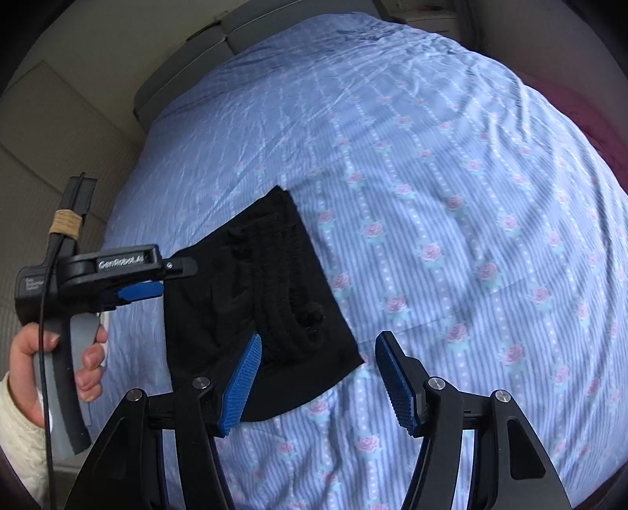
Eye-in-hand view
### Along the viewing direction, how far away is the spot at [212, 249] (mm)? Tell me briefly.
Maybe 364 mm.

### Between the spot at [162, 215] and the spot at [332, 100], which is at greater depth? Tell me briefly.
The spot at [162, 215], by depth.

### What's farther from the viewpoint: the spot at [158, 256] or the spot at [503, 300]? Answer in a sentence.
It would be the spot at [503, 300].

### Tell me the distance between the spot at [332, 100] and the spot at [503, 300]. (Unit: mm) Tell me briefly.
About 466 mm apart.

### Is the spot at [303, 385] at less than 90 mm from the camera? (Y/N)
N

### The spot at [212, 249] from the spot at [296, 336], distance (mm)? Tell me briefly.
About 211 mm apart.

